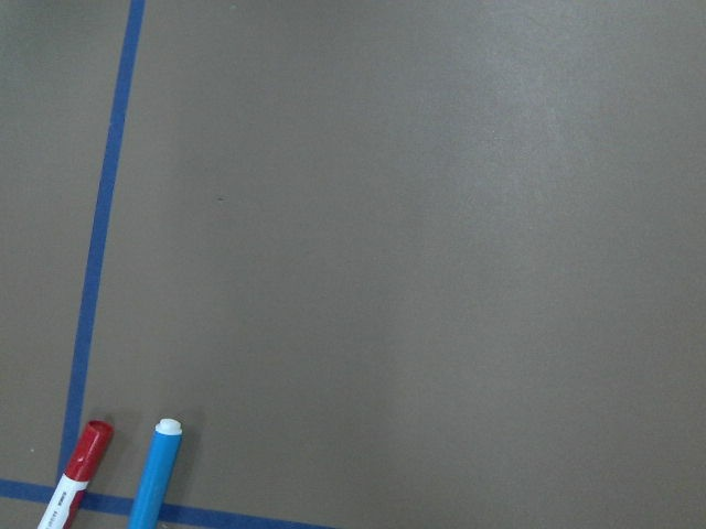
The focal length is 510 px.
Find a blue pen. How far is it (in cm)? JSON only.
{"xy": [168, 432], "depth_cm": 28.6}
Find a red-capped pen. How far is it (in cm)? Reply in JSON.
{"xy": [96, 435], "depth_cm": 29.0}
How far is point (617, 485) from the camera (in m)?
0.276
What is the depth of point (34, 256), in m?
0.319
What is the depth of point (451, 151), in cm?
30.6
